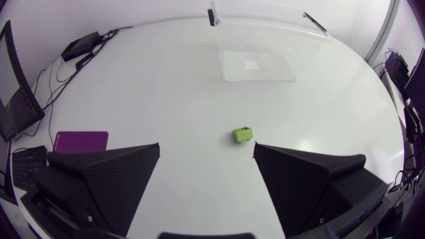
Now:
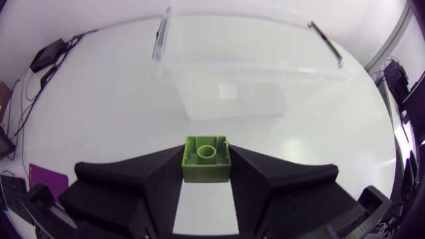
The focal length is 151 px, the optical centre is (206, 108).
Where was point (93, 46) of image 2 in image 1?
[132, 37]
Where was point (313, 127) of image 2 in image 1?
[318, 93]
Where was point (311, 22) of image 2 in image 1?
[305, 13]
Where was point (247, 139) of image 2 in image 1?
[269, 95]
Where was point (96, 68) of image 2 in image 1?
[139, 51]
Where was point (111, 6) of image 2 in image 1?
[148, 7]
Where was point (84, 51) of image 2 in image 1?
[123, 41]
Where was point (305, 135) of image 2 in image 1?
[312, 97]
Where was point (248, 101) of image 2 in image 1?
[267, 65]
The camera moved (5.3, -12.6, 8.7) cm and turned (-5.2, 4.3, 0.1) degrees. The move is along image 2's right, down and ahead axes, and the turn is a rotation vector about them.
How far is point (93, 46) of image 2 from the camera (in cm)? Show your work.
Same point in image 1: (132, 37)
Lens distortion: too large to triangulate
Estimated depth ≈ 40.6 cm
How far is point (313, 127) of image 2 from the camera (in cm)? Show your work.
Same point in image 1: (318, 93)
Lens distortion: too large to triangulate
Estimated depth ≈ 29.9 cm
